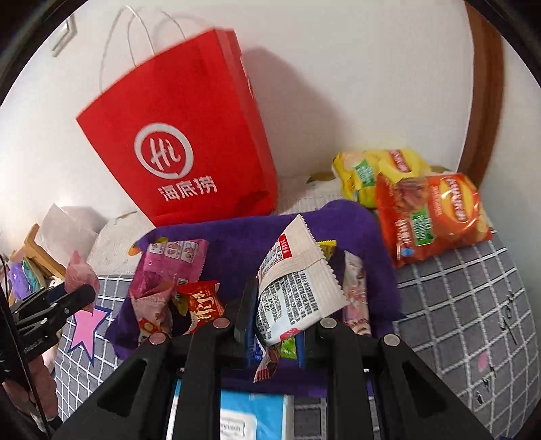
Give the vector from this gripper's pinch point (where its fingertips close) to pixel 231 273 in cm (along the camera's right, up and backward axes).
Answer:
(-5.8, -2.0, -13.8)

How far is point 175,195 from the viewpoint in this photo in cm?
27.7

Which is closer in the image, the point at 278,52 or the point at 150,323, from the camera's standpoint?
the point at 150,323

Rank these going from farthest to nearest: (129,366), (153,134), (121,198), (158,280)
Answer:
(121,198) > (158,280) > (153,134) > (129,366)

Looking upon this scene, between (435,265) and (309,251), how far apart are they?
0.745ft

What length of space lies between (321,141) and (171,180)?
0.26 m

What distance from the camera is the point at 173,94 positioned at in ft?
0.54

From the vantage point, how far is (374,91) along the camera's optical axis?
10.23 inches

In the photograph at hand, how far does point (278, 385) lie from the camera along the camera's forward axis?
0.513 feet

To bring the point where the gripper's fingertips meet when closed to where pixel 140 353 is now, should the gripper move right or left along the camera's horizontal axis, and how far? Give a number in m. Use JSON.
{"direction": "left", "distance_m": 0.047}

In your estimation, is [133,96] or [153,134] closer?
[133,96]

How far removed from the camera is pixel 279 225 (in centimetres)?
27.2

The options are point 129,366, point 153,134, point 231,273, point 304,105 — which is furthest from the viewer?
point 304,105

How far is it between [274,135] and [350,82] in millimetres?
162

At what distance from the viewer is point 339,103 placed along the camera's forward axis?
284 millimetres

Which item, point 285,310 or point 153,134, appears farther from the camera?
point 153,134

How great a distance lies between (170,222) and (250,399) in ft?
0.95

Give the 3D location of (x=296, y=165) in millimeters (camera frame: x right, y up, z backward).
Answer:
(41, 122, -374)

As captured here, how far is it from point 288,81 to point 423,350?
39.5cm

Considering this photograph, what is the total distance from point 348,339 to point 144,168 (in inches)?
11.53

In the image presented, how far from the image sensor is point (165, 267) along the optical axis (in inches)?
9.05

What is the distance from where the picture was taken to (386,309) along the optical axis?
0.16 metres

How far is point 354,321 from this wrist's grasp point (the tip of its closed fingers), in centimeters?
9.4

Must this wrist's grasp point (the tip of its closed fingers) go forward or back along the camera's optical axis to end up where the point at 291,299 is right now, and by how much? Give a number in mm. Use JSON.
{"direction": "back", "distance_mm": 52}

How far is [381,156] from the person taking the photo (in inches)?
10.89

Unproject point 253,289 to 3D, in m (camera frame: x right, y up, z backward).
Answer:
(-0.010, -0.028, -0.098)

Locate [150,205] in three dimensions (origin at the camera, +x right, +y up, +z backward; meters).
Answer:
(-0.203, 0.041, -0.295)
